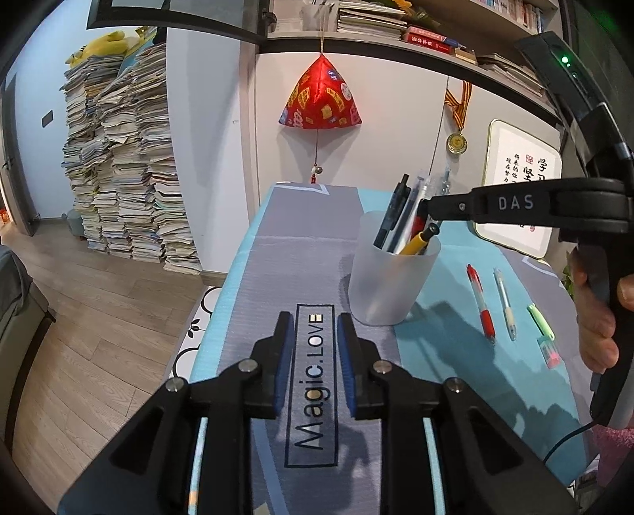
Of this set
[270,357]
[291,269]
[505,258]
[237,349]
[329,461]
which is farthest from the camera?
[505,258]

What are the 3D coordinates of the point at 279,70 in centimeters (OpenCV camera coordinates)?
(-10.1, -49.3, 49.1)

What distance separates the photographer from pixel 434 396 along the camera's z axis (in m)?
0.066

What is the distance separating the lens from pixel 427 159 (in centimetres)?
62.4

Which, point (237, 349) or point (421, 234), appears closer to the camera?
point (421, 234)

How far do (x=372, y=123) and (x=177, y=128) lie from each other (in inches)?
21.74

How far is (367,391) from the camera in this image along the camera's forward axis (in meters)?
0.071

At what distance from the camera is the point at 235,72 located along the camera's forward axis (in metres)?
0.444

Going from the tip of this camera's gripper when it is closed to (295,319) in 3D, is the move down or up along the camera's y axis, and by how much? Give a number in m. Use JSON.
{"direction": "down", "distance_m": 0.026}

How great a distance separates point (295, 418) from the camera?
16.0 cm

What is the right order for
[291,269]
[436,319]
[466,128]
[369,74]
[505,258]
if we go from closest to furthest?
[436,319], [291,269], [505,258], [369,74], [466,128]

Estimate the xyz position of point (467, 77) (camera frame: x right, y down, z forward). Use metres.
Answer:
(0.428, -0.520, 0.449)

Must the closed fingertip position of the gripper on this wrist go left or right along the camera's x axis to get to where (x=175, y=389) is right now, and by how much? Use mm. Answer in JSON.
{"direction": "left", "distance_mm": 46}

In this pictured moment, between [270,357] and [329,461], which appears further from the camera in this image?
[329,461]

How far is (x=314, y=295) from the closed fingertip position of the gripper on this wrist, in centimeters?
13.5

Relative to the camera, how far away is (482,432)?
4.5 cm

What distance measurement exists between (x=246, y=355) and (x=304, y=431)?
0.086m

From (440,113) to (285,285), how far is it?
2.070 feet

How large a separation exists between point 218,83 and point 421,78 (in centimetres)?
52.8

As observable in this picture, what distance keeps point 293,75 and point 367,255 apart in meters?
0.576

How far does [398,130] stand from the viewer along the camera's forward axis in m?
0.581

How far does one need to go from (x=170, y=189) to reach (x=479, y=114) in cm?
107.8

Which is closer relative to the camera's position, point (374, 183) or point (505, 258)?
point (505, 258)

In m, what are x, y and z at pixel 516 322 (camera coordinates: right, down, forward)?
(0.266, 0.086, 0.237)

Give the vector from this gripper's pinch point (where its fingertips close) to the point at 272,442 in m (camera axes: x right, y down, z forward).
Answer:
(-0.034, 0.104, 0.013)

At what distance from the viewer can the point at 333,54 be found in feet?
1.498

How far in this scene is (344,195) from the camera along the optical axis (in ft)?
1.511
